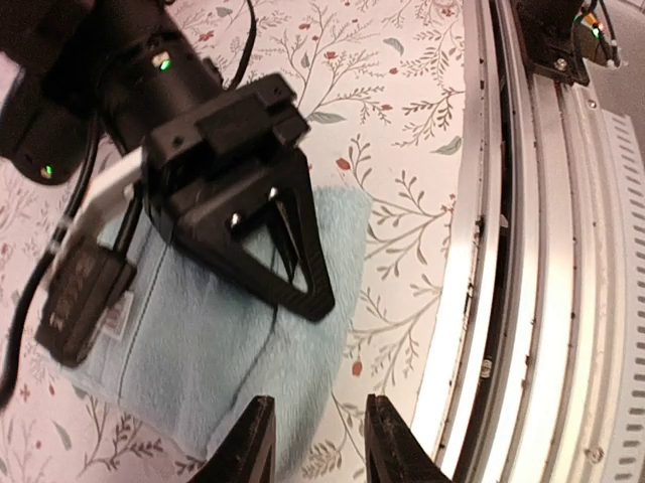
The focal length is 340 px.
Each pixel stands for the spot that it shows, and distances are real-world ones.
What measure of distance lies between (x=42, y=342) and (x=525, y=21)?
43.4 cm

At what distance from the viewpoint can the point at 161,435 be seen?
167mm

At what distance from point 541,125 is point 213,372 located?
0.287 m

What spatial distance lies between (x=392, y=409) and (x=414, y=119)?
207 mm

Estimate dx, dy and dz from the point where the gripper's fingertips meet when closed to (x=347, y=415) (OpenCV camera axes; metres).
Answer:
(0.014, 0.043, 0.071)

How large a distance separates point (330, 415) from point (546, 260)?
16.0 centimetres

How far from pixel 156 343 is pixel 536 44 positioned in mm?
391

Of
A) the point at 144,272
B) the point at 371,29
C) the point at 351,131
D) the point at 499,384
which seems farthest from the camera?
the point at 371,29

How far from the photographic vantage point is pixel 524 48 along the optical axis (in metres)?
0.245

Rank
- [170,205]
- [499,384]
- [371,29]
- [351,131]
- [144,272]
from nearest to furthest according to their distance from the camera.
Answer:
[170,205]
[499,384]
[144,272]
[351,131]
[371,29]

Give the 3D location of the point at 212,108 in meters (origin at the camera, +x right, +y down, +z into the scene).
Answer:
(-0.038, -0.045, 0.111)

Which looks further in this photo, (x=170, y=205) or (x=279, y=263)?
(x=279, y=263)

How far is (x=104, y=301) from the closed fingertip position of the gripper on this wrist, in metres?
0.086

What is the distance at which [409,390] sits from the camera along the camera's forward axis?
0.546 ft

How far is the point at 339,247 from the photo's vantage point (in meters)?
0.189

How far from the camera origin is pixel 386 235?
0.201 m

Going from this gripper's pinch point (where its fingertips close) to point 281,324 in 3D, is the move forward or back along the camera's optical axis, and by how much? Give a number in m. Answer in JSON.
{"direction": "forward", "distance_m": 0.076}

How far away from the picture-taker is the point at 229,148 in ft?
0.378

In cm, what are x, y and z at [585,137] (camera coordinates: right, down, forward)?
(21.5, -8.1, 21.3)

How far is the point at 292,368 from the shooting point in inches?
6.59

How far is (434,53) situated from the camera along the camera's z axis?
10.25 inches

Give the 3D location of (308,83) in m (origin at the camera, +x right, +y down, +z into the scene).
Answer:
(-0.008, -0.123, 0.256)

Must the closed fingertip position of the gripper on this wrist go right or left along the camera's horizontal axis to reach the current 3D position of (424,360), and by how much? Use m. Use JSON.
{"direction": "right", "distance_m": 0.057}

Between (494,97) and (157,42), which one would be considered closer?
(157,42)

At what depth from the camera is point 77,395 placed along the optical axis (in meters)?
0.178

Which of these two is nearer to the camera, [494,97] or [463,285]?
[463,285]
